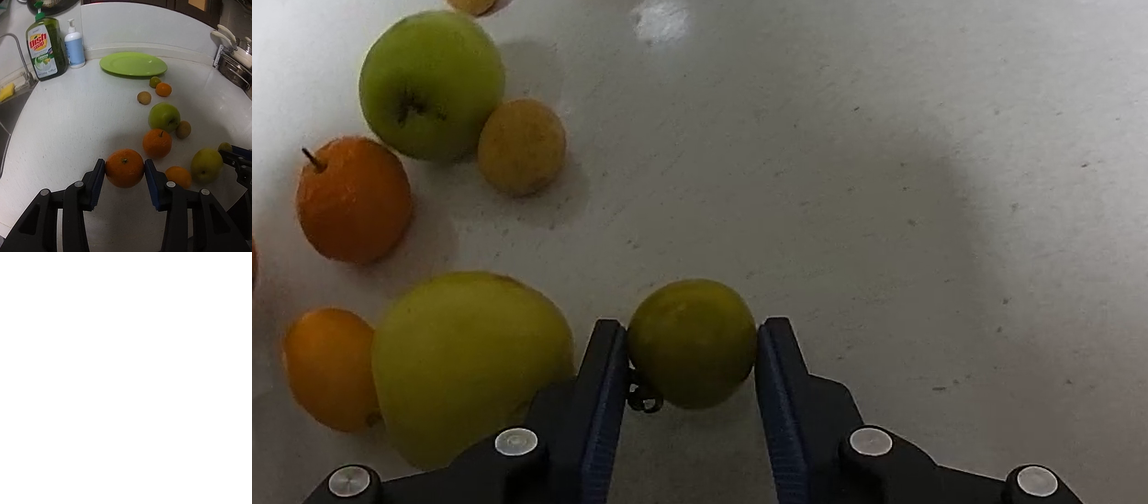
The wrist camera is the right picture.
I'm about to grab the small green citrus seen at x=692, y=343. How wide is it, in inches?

Looks like 1.1 inches.

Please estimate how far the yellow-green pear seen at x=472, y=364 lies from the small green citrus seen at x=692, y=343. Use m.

It comes to 0.046 meters.

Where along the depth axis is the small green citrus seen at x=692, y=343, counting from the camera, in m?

Around 0.111 meters.

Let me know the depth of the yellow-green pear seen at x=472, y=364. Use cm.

Depth: 10.6 centimeters.

